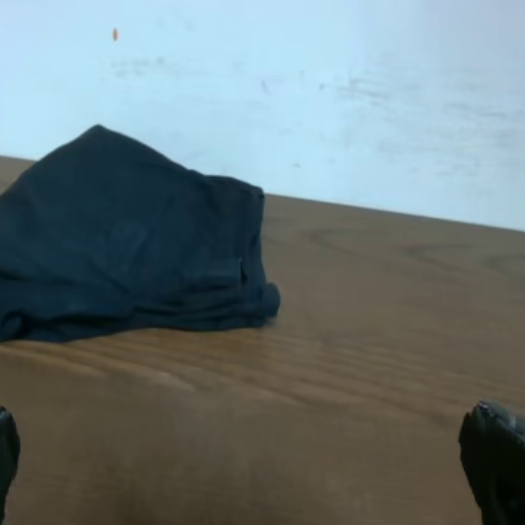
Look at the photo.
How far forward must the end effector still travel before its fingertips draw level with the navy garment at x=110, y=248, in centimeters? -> 29.7 centimeters or so.
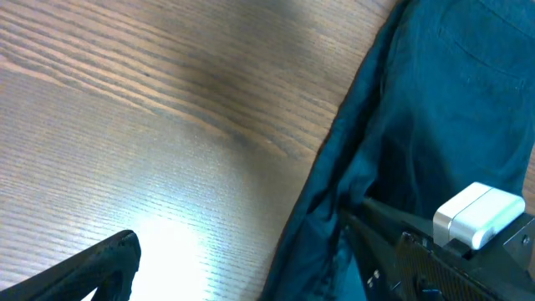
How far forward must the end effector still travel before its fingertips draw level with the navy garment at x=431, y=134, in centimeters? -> 22.7 centimeters or so.
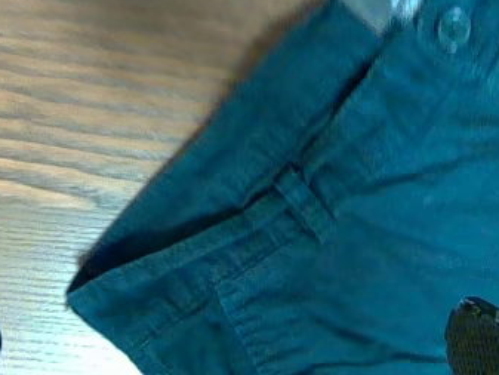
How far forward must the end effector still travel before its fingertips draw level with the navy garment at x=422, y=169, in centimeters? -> 14.7 centimeters or so.
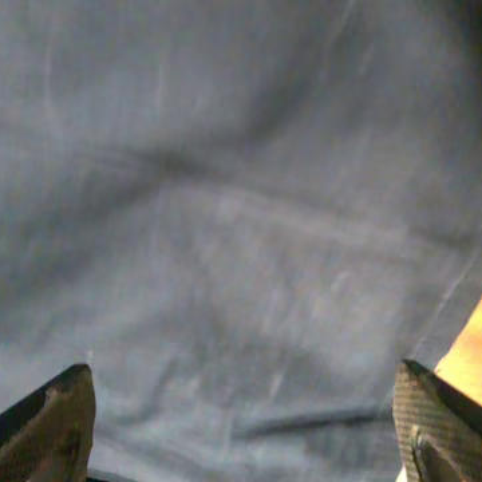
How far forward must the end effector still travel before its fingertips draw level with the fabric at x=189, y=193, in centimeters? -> 8.0 centimeters or so.
